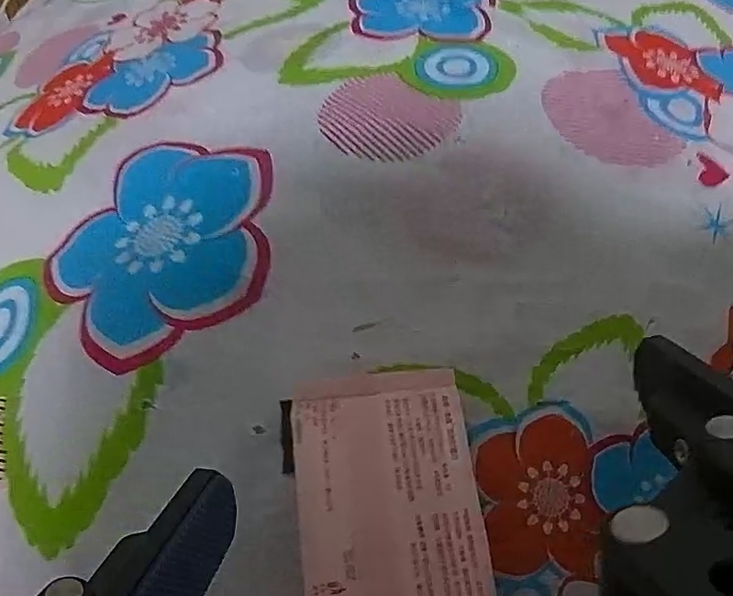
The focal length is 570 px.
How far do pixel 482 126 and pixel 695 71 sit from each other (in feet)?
0.394

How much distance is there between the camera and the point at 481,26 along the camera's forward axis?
0.801 ft

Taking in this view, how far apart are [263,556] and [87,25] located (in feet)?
1.130

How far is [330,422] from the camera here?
0.411 ft

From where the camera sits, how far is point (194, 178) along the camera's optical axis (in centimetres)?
19.4

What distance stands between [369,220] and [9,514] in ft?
0.457

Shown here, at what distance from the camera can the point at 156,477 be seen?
0.430 feet

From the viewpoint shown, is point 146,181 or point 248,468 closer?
point 248,468

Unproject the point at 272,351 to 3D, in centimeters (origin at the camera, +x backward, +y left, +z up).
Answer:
(-14.9, 2.5, -1.4)

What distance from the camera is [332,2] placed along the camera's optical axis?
0.896 ft

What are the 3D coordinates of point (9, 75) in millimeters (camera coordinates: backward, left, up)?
(-286, 231, 140)

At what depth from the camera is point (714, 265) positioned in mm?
151

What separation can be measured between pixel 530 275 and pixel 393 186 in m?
0.055

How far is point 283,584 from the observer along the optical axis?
4.45 inches

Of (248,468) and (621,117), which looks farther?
(621,117)

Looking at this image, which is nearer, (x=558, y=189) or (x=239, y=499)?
(x=239, y=499)

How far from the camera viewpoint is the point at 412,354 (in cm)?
14.4

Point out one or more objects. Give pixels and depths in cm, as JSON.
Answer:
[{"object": "whole pink pack", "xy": [405, 574], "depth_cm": 10.3}]
